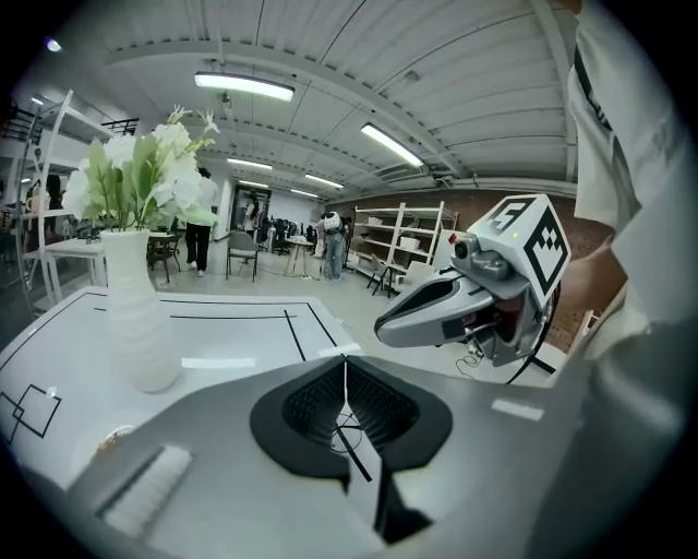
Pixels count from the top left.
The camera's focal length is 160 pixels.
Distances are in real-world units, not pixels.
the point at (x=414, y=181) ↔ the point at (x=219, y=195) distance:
5.9 meters
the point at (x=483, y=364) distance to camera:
1.5 meters
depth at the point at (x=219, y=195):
4.3 meters
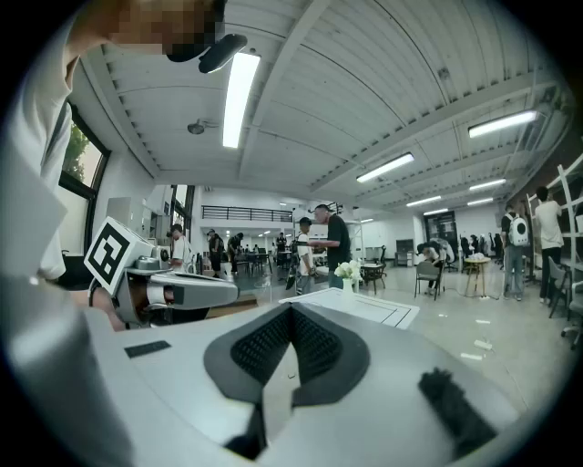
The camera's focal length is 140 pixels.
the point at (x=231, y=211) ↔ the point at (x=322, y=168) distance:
3.6 meters
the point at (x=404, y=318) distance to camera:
0.5 meters
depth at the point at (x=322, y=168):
2.9 meters
